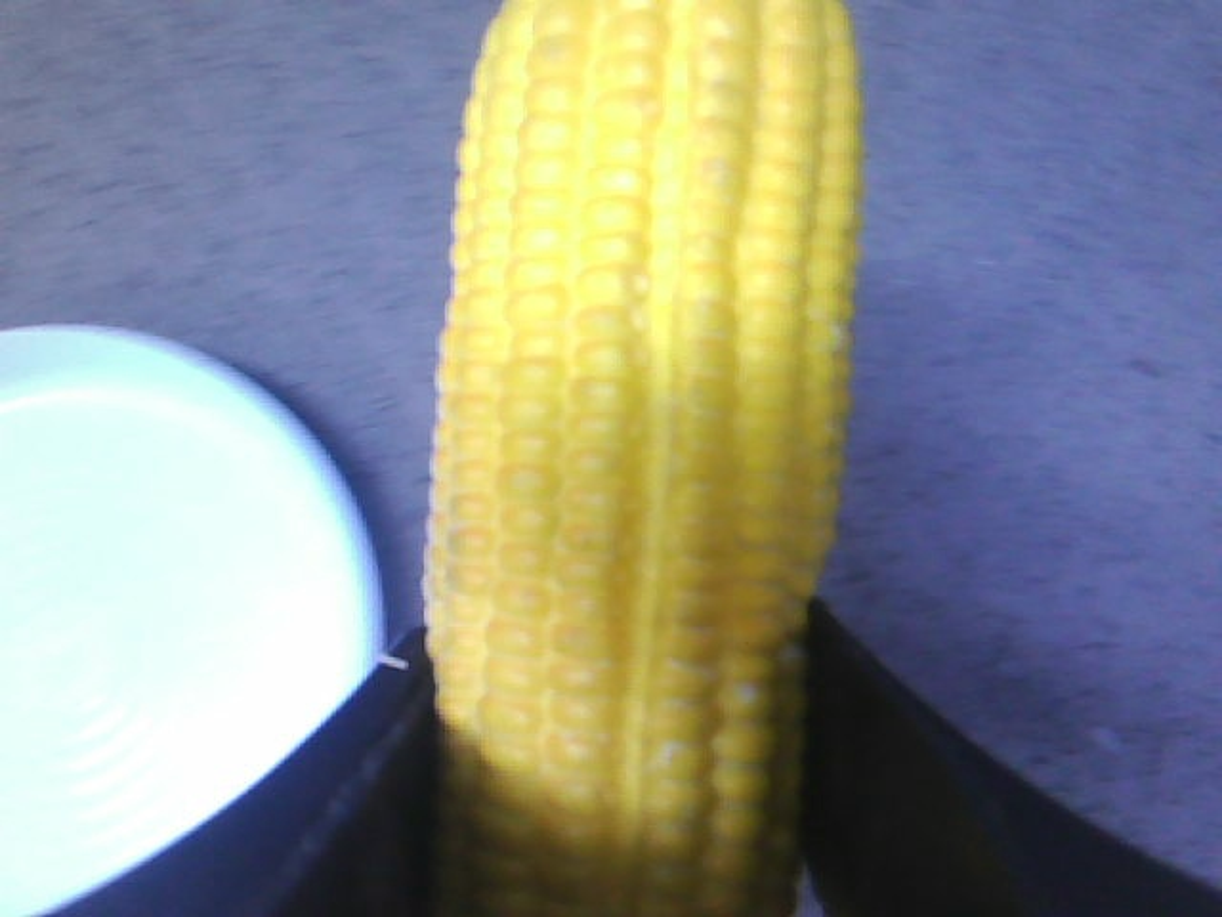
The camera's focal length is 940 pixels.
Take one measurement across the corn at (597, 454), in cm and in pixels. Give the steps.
Real size: about 4.4 cm
Edges: (433, 444), (839, 470)
Size in pixels = sqrt((839 - 433)^2 + (470 - 444)^2) = 407 px
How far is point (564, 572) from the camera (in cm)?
9.1
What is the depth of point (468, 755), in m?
0.083
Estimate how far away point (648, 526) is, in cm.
9.0
